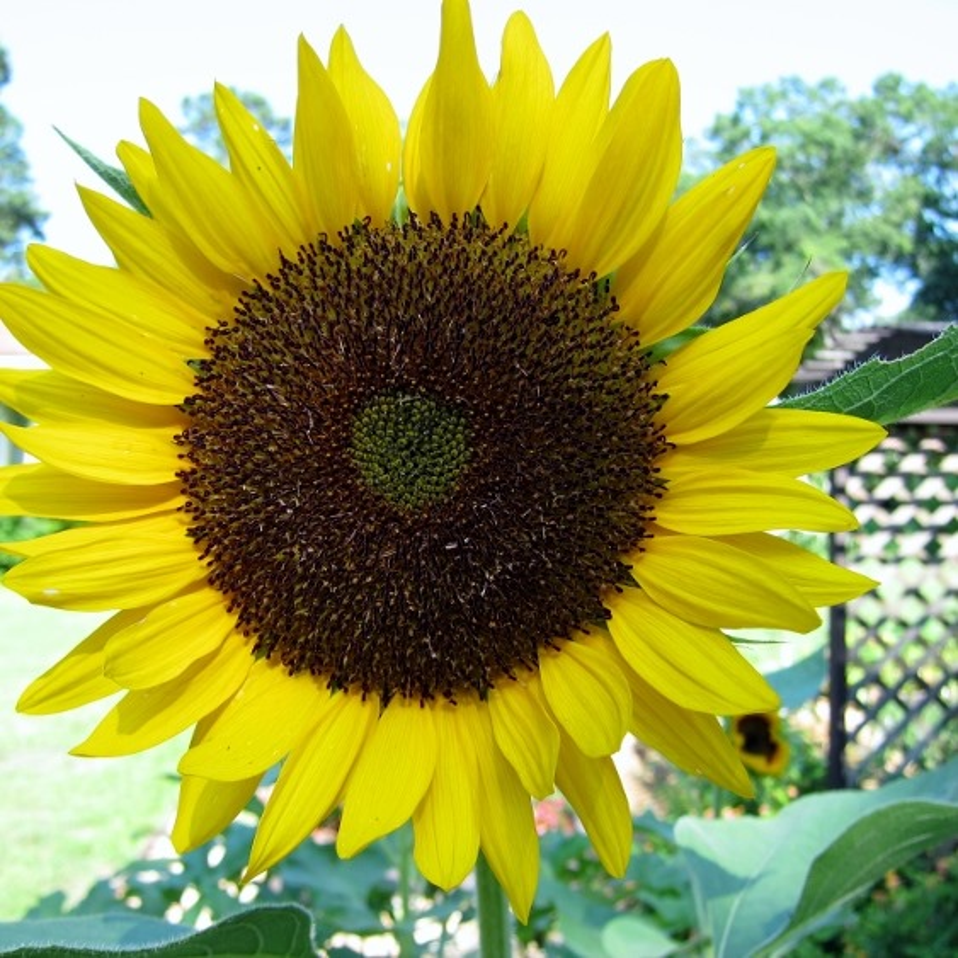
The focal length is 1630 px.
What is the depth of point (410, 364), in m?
0.448
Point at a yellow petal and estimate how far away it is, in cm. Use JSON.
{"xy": [781, 443], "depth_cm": 41.5}
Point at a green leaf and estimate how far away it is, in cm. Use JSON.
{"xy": [109, 174], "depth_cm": 43.6}
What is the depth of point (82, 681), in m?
0.445
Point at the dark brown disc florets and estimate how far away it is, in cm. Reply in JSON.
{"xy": [421, 456], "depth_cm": 45.3}
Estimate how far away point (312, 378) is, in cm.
45.6
